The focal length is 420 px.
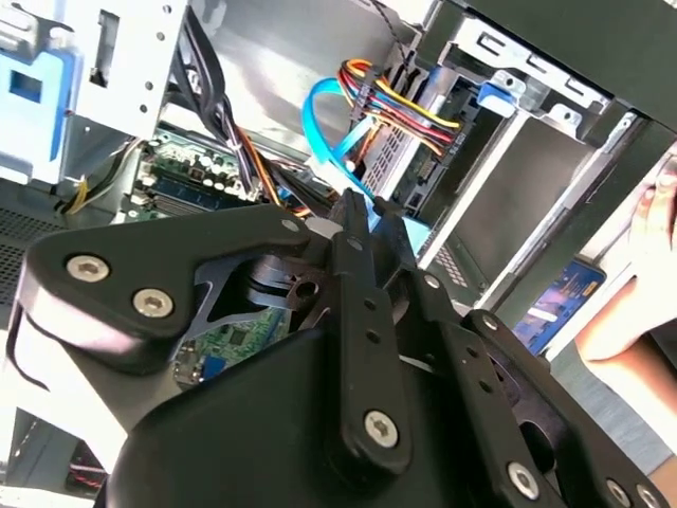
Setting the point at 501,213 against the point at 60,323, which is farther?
the point at 501,213

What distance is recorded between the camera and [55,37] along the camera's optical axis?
15.8 centimetres

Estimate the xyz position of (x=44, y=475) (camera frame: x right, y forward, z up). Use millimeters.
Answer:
(-222, 315, -171)

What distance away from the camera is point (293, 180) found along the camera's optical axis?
0.984 ft

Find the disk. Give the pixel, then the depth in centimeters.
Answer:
[412, 159], 21.3 centimeters

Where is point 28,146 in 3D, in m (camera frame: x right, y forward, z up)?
(-0.127, 0.170, 0.043)

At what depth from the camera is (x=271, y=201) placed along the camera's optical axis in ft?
1.012

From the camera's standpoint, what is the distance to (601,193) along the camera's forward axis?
0.664ft

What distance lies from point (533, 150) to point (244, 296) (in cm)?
24.0

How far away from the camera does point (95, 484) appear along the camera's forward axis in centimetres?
30.8

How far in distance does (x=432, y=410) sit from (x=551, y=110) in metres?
0.171

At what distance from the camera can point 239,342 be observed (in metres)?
0.443

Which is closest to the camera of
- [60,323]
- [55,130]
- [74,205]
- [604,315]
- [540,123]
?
[60,323]

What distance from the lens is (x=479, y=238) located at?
303 mm

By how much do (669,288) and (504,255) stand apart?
11.70 inches

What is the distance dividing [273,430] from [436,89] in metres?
0.192

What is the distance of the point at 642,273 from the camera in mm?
440

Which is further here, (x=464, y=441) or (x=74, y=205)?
(x=74, y=205)
